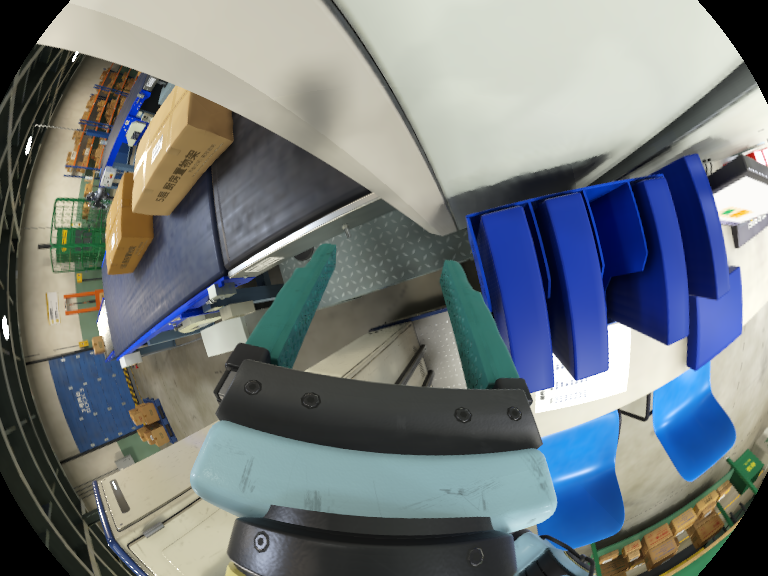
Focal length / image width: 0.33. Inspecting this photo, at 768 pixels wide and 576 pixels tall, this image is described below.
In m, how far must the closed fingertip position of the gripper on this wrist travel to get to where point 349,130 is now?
0.09

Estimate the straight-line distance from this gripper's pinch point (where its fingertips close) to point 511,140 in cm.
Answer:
18.8

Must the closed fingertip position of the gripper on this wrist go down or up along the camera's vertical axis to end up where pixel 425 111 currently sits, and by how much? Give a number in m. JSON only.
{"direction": "up", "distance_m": 0.102}

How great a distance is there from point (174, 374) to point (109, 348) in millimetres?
1099

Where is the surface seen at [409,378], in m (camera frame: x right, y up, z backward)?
(0.092, -0.328, -0.888)

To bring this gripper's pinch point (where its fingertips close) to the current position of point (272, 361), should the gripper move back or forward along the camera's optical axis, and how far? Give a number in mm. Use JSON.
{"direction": "back", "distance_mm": 90}

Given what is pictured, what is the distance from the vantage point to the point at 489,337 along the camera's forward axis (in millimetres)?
99

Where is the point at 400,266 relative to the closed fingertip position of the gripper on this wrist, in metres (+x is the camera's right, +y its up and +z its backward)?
(0.051, 0.055, -0.685)

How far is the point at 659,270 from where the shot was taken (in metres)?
0.20

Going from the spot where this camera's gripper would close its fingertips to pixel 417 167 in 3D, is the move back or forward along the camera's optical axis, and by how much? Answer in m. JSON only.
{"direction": "forward", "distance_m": 0.064}

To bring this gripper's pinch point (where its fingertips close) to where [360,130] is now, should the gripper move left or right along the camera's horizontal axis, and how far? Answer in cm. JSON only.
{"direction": "left", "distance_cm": 1.9}

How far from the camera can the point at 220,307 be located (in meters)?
1.04

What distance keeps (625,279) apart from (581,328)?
0.20 m

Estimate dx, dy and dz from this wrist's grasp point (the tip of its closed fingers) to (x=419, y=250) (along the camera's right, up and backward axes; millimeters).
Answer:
(112, 106, -660)

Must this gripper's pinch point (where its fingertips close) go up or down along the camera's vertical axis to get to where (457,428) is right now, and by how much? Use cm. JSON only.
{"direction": "down", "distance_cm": 4.9}

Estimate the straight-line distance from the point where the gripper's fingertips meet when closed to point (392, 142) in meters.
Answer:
0.10

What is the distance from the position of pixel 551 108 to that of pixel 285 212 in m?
0.64

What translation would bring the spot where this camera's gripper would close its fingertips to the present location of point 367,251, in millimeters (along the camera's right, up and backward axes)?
(-61, 111, -722)

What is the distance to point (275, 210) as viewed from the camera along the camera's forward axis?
64.8 cm

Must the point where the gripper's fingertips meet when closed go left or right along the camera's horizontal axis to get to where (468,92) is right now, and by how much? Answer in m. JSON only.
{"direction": "right", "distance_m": 0.052}
